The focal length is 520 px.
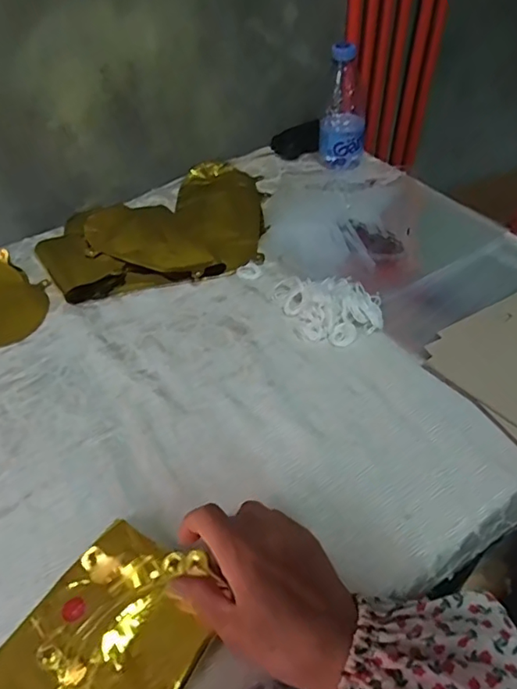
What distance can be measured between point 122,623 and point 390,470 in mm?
228

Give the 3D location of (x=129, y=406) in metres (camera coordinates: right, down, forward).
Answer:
(-0.121, 0.058, 0.490)

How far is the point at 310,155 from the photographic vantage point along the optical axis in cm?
79.5

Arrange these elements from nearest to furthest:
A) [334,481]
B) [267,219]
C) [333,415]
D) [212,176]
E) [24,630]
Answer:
1. [24,630]
2. [334,481]
3. [333,415]
4. [267,219]
5. [212,176]

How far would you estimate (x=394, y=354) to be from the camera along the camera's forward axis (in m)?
0.517

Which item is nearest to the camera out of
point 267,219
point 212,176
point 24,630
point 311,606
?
point 311,606

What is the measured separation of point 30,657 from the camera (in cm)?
32.7

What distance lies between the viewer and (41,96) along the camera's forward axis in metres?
0.619

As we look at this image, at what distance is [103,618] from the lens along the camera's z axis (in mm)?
340

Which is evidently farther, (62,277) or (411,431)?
(62,277)

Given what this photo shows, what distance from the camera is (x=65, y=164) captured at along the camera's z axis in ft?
2.228

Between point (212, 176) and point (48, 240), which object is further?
point (212, 176)

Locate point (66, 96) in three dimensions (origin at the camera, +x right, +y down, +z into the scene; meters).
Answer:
(-0.232, -0.300, 0.631)

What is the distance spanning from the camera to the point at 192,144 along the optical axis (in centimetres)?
73.6

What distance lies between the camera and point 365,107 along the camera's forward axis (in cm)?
86.4

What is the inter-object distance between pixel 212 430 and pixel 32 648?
20.6cm

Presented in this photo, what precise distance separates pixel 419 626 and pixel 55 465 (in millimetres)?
311

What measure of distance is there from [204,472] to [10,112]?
1.590ft

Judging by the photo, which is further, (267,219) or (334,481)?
(267,219)

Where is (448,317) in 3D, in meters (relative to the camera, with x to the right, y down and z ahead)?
(0.207, -0.029, 0.567)

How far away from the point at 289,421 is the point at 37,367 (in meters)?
0.263

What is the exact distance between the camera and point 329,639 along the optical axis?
0.953ft

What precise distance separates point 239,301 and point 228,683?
0.375 m
